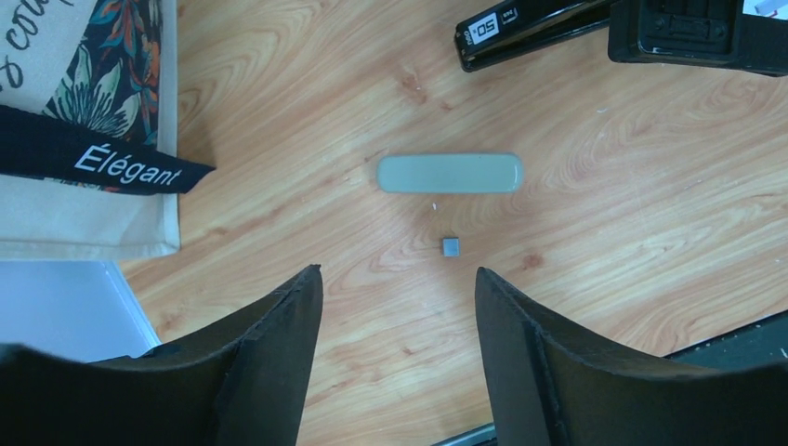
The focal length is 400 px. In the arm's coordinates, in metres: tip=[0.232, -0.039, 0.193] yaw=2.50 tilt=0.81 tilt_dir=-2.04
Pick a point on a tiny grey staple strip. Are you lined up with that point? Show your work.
Tiny grey staple strip: pixel (452, 245)
Going straight down, the gripper lands at: (436, 226)
Error right in the picture ≈ 0.014 m
Error up in the picture ≈ -0.015 m
Picture right, in the arm's axes = (cos(yaw), sin(yaw)) = (cos(2.50), sin(2.50)) = (-0.801, 0.598)
Picture up, in the arm's axes = (-sin(yaw), cos(yaw)) = (-0.598, -0.801)
Move = error right × picture right + error up × picture up = 0.014 × (-0.801, 0.598) + (-0.015) × (-0.598, -0.801) = (-0.002, 0.020) m
New position = tip + move = (0.232, -0.039) + (-0.002, 0.020) = (0.230, -0.019) m
Length of the move = √((-0.002)² + 0.020²) = 0.02010 m
Lined up (within 0.02 m)? 0.02010 ≥ 0.02, so no
